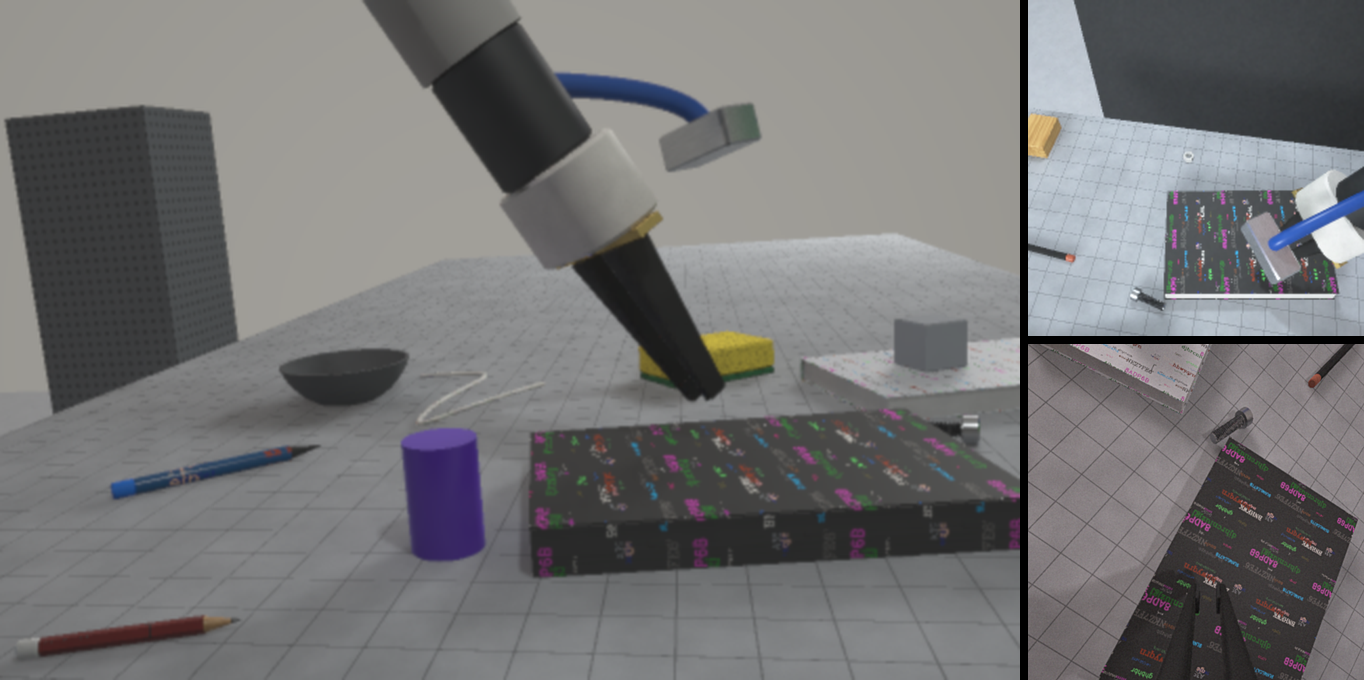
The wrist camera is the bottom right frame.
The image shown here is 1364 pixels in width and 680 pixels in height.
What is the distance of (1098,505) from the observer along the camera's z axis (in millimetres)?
177

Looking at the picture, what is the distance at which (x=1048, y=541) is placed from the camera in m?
0.17

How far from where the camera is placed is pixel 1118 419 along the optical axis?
19.2 centimetres

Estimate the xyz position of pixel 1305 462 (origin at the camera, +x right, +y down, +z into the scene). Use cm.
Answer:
(12.9, -5.8, 22.2)

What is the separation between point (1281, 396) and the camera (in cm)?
22.9

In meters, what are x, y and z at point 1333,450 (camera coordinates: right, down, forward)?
(0.170, -0.075, 0.232)

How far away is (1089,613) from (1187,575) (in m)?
0.09

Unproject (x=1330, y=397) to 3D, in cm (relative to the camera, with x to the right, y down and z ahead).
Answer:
(17.0, -14.4, 24.2)

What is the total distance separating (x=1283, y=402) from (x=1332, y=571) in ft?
0.65

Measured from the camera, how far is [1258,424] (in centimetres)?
21.8

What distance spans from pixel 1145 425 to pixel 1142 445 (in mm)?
21

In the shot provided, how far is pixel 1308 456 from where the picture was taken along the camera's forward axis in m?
0.22

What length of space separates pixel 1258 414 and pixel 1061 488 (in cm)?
21.4

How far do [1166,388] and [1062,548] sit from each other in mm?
170

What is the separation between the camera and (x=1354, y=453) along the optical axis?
0.777 feet

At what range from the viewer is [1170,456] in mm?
196

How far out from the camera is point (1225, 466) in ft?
0.58
